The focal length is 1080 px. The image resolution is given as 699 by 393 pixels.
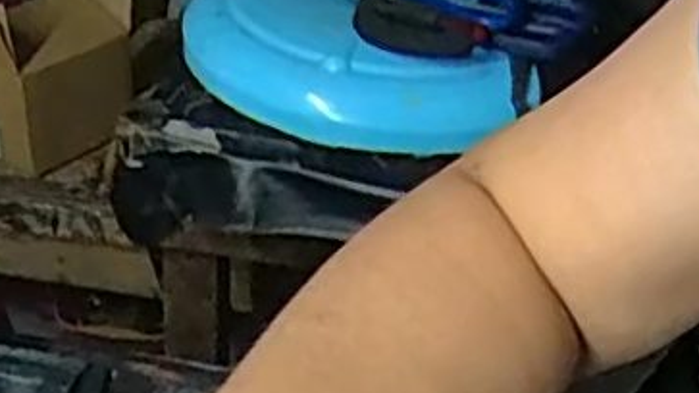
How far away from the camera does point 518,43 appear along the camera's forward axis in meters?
0.700

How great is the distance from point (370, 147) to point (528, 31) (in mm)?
125

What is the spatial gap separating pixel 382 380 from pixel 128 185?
44.6 centimetres

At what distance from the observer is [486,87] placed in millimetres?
698

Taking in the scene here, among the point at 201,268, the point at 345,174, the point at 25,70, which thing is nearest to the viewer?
the point at 345,174

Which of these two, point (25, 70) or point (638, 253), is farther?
point (25, 70)

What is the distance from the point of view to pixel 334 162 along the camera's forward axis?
2.273 feet

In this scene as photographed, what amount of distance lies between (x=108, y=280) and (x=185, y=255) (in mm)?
257

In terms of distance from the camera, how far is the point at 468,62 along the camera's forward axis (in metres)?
0.696

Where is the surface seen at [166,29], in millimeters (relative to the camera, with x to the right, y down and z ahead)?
(-230, -210, 1346)

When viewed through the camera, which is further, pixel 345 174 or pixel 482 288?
pixel 345 174

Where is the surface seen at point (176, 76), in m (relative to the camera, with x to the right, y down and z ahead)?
(-0.125, -0.087, 0.770)

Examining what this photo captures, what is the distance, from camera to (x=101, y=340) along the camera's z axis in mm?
1078

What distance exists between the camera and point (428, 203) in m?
0.372

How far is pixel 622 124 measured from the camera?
1.076ft

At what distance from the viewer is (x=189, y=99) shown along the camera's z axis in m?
0.740

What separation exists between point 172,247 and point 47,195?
26.6 cm

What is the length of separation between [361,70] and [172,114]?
13.2cm

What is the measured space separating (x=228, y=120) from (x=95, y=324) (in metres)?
0.472

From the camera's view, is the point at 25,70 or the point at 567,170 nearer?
the point at 567,170

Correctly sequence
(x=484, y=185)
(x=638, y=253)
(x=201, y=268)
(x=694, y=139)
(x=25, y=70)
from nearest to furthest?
(x=694, y=139), (x=638, y=253), (x=484, y=185), (x=201, y=268), (x=25, y=70)

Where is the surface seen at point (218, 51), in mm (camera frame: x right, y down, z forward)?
(-89, -99, 730)

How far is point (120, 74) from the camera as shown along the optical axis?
0.987m
